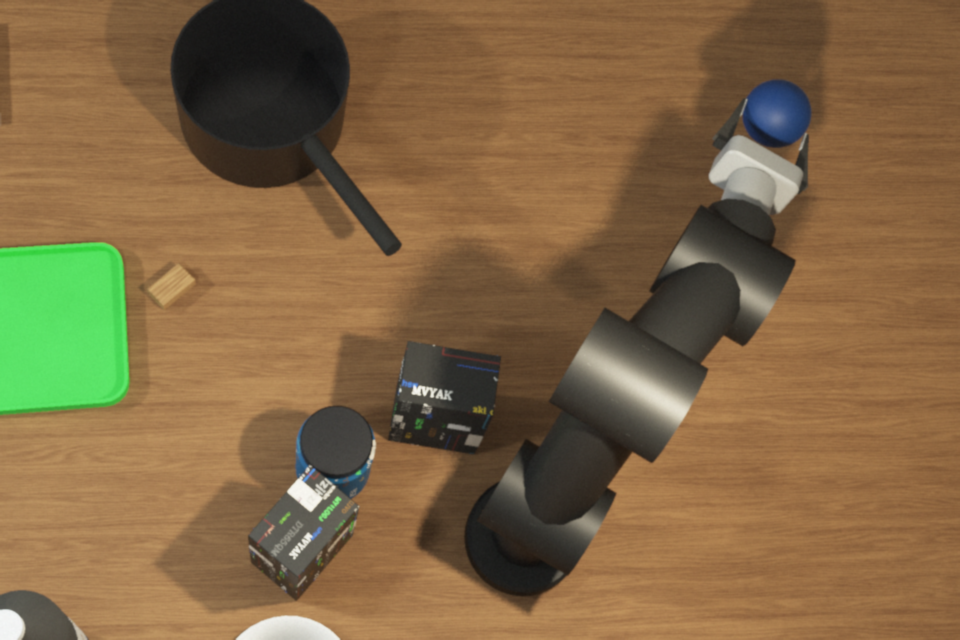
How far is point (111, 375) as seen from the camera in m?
1.751

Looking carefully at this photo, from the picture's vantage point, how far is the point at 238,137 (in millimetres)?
1858

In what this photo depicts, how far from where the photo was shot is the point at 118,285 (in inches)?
70.27

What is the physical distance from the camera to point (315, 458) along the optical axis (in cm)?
162.2

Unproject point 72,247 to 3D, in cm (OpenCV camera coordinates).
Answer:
(-45.9, -8.2, 177.7)

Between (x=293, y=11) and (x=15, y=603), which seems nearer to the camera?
(x=15, y=603)

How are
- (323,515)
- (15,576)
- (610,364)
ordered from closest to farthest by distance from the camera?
(610,364)
(323,515)
(15,576)

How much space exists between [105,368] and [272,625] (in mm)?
343

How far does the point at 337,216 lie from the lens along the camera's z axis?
184.6cm

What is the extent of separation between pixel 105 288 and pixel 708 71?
2.563 feet

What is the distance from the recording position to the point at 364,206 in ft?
5.604

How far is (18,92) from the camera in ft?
6.059

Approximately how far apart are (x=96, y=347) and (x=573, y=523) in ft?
1.937

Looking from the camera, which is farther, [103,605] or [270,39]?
[270,39]

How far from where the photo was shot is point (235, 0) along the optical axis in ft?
5.916

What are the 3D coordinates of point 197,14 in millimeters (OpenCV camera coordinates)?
(-319, -345, 1778)

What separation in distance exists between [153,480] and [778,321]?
74.7cm
